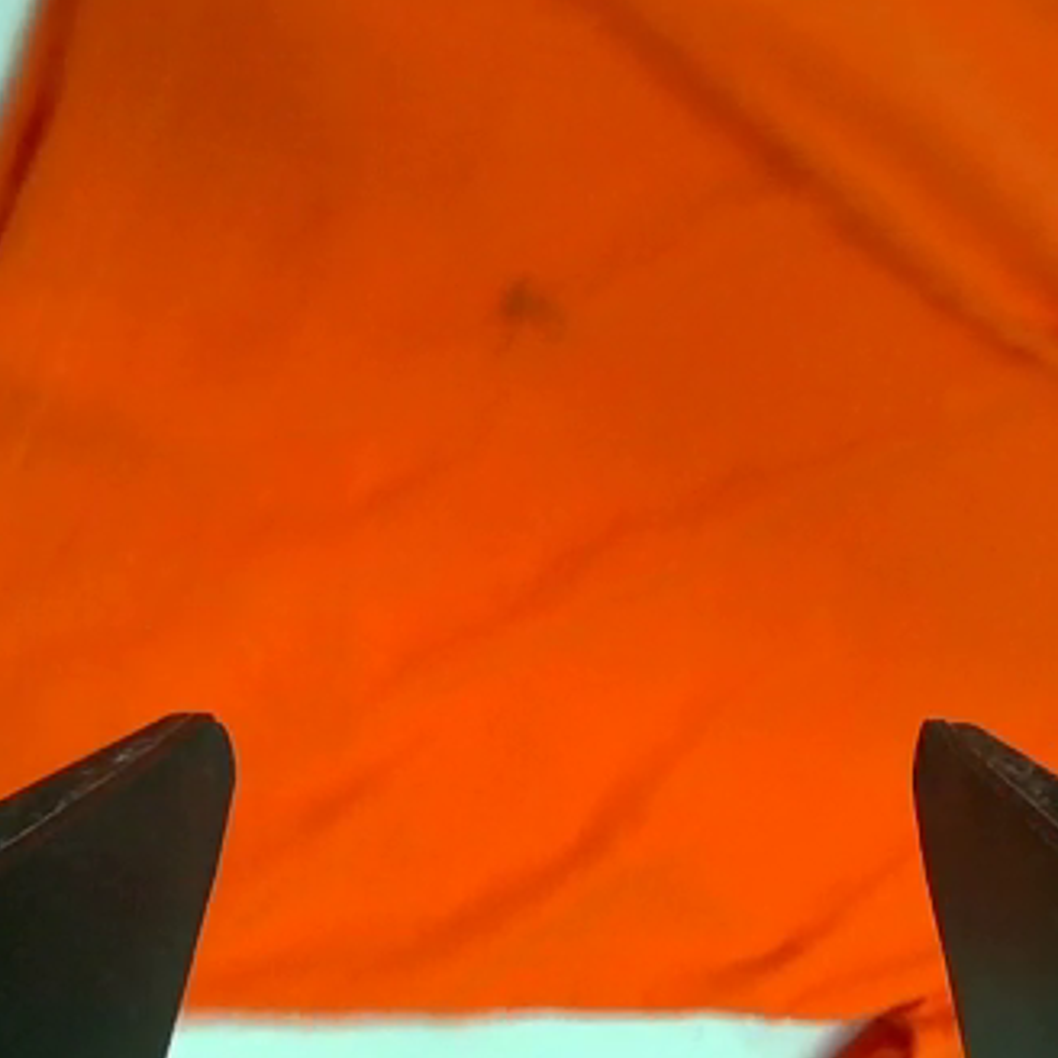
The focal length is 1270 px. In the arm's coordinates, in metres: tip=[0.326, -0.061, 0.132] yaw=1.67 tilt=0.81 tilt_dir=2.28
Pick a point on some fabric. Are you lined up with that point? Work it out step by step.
Fabric: at (588, 327)
Spot straight below the gripper: (175, 490)
Offset right in the picture ≈ 0.093 m
Offset up in the picture ≈ 0.015 m
Picture right, in the arm's axes = (cos(yaw), sin(yaw)) = (cos(1.67), sin(1.67)) = (-0.099, 0.995)
Picture up, in the arm's axes = (-sin(yaw), cos(yaw)) = (-0.995, -0.099)
Move = offset right * picture right + offset up * picture up = 0.093 * (-0.099, 0.995) + 0.015 * (-0.995, -0.099) = (-0.024, 0.091) m
New position = tip + move = (0.326, -0.061) + (-0.024, 0.091) = (0.302, 0.030) m
Distance to move = sqrt((-0.024)^2 + 0.091^2) = 0.094 m
Lined up (within 0.02 m)? 0.094 >= 0.02, so no
